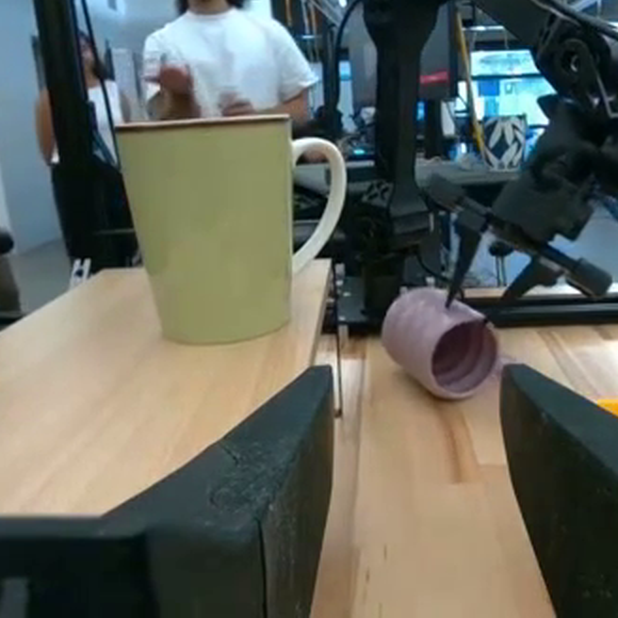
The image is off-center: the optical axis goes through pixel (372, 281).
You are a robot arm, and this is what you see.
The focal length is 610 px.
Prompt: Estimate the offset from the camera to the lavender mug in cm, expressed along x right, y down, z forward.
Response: 6.4, 4.8, 54.5

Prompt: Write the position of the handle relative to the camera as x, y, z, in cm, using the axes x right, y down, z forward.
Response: -2.0, -5.2, 38.7

